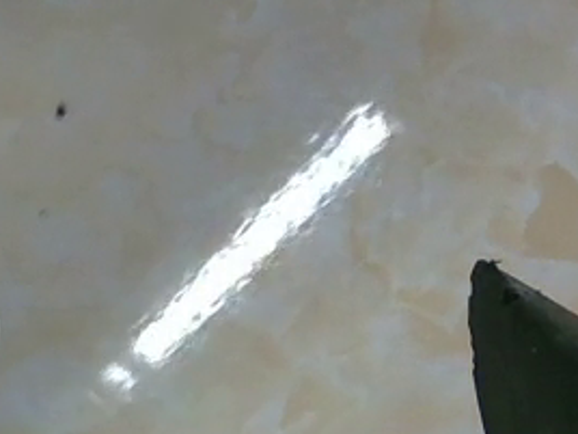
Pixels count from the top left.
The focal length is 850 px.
Input: I'm trying to tell which is farther from the camera, the spot at pixel [154, 130] or the spot at pixel [553, 355].
Output: spot at pixel [154, 130]
Input: Looking at this photo, what's the depth of the spot at pixel [531, 152]? Give it in m. Digits only.
Output: 0.250
Input: Checking: how far is the spot at pixel [514, 42] from my camera right now? Give it in m. Digits only.
Output: 0.234
Input: How far back from the lens is the spot at pixel [516, 273]? Give it in m. Digits only.
Output: 0.267
Input: How far is it from the spot at pixel [561, 134] over to the spot at pixel [531, 152]? Give it in m. Digits only.
Output: 0.010
Input: For this image, determine the depth of the spot at pixel [249, 361]. Give it in m. Digits only.
Output: 0.260
